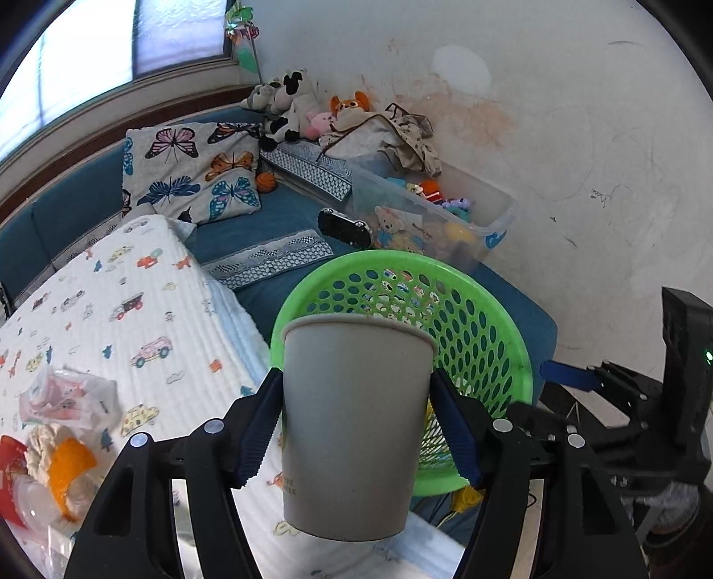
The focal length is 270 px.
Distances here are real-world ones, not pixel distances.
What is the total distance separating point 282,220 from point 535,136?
849 mm

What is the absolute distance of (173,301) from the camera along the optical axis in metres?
0.261

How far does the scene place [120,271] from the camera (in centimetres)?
28.3

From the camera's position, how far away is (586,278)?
59.9cm

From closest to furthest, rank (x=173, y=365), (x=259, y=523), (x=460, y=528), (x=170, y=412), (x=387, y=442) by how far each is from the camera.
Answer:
(x=387, y=442) → (x=259, y=523) → (x=170, y=412) → (x=173, y=365) → (x=460, y=528)

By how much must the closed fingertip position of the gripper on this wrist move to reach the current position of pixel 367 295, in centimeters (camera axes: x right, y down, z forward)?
(1.6, -4.5, 23.0)

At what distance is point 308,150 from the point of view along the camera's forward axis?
2.990ft

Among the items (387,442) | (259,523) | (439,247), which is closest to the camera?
(387,442)

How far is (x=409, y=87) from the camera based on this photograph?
0.690 meters

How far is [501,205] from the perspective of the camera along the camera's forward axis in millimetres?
704

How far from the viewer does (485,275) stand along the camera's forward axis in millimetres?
803

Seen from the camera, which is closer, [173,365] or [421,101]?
[173,365]

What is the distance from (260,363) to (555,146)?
0.821 metres

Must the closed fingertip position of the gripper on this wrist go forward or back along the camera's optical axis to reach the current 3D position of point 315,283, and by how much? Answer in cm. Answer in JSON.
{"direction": "forward", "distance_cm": 15.3}

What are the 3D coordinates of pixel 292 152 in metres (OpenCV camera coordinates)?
(-0.250, -0.602, 0.959)

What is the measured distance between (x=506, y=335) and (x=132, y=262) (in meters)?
0.508

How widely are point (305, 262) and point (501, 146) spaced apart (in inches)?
26.31

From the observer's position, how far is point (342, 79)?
2.713ft

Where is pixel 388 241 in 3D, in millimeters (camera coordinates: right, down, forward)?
(93, -173, 753)

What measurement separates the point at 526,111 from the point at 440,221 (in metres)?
0.439

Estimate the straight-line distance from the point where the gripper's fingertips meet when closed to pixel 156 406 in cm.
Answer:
19.4

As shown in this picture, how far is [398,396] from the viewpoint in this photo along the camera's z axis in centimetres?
9.2

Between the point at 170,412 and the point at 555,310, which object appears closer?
the point at 170,412

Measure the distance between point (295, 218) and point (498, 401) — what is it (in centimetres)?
85.2

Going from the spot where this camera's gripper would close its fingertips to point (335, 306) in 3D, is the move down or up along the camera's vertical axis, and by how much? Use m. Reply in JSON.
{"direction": "up", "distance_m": 0.031}

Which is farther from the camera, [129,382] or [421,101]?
[421,101]

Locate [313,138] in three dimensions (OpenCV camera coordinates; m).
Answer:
(-0.166, -0.642, 0.921)
